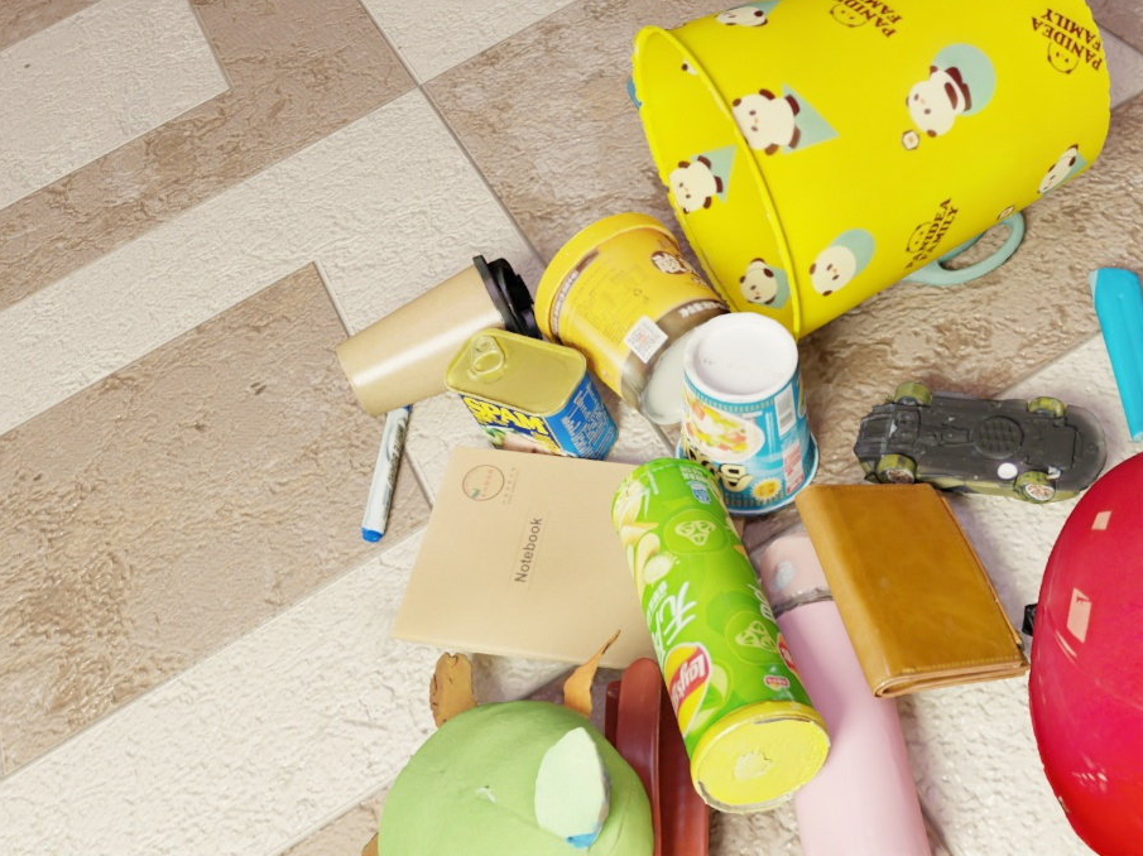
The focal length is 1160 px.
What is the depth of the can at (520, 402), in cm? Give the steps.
Edges: (445, 382), (608, 408)
True size across the line of sight ≈ 11.6 cm
Apparent size = sqrt((608 - 445)^2 + (408 - 382)^2) = 165 px
Depth = focal length * true size / apparent size = 1160 * 11.6 / 165 = 81.6 cm
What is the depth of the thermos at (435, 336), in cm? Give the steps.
Edges: (351, 386), (527, 285)
True size across the line of sight ≈ 15.2 cm
Apparent size = sqrt((527 - 351)^2 + (386 - 285)^2) = 203 px
Depth = focal length * true size / apparent size = 1160 * 15.2 / 203 = 86.9 cm
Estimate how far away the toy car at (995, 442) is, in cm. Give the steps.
Edges: (860, 427), (1107, 458)
True size across the line of sight ≈ 15.8 cm
Apparent size = sqrt((1107 - 860)^2 + (458 - 427)^2) = 249 px
Depth = focal length * true size / apparent size = 1160 * 15.8 / 249 = 73.6 cm
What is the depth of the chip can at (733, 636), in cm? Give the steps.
Edges: (643, 463), (780, 804)
True size across the line of sight ≈ 20.7 cm
Apparent size = sqrt((780 - 643)^2 + (804 - 463)^2) = 367 px
Depth = focal length * true size / apparent size = 1160 * 20.7 / 367 = 65.4 cm
